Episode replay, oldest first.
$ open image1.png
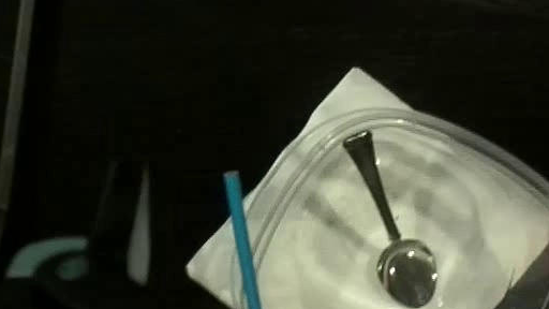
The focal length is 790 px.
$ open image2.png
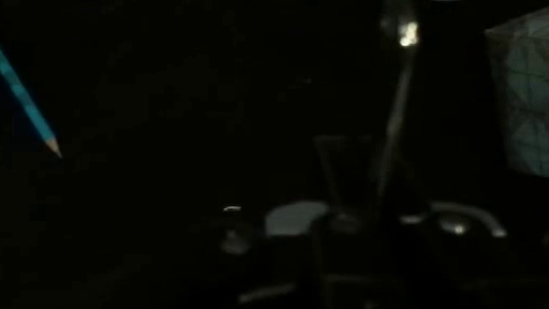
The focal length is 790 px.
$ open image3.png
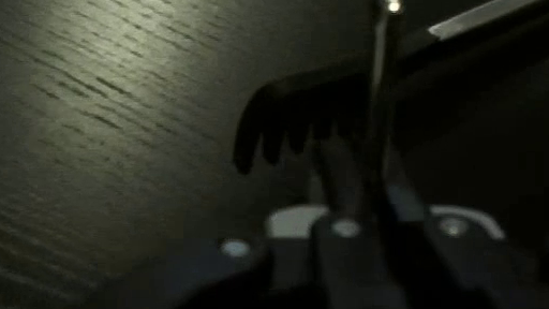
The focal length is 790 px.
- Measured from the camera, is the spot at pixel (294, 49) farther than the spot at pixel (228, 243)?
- yes
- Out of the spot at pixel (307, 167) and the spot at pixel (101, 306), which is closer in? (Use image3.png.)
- the spot at pixel (101, 306)
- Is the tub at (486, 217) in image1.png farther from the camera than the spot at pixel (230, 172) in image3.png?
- yes
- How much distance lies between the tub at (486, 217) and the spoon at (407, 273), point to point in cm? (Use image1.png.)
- approx. 5.9 cm
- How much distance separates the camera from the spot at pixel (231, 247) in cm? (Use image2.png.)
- approx. 12.0 cm
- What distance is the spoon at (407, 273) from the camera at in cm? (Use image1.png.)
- approx. 48.6 cm
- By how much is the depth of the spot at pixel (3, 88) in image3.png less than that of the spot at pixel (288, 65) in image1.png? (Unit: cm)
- 20.6 cm
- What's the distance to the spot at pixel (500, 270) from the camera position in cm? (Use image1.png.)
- approx. 50.0 cm
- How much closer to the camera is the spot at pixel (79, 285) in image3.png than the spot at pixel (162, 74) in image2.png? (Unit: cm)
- 24.5 cm
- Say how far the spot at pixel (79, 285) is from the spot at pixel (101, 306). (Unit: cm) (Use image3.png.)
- approx. 14.3 cm
